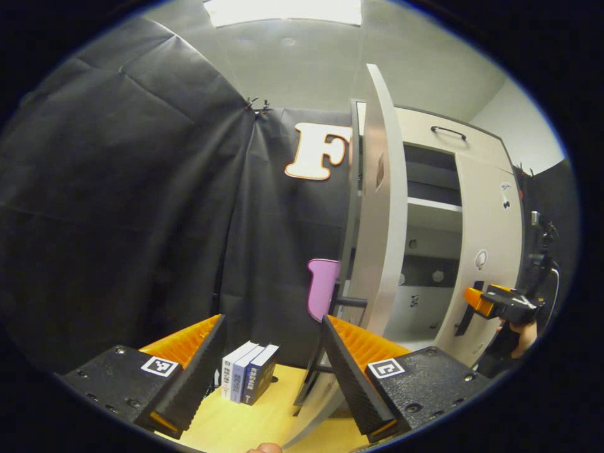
How far is the surface at column 221, row 145 away from the surface at column 155, row 302?
0.582 m

How far from the surface at column 120, row 279 is the surface at column 414, row 142?
0.761 m

i need the depth for the surface at column 221, row 145
0.573 m

I want to know how far the surface at column 120, row 279 is from the camera.
0.287 m

At what distance from the camera does the surface at column 272, row 131 appear?
0.770 m

distance from camera to the surface at column 414, row 142?
0.388 m

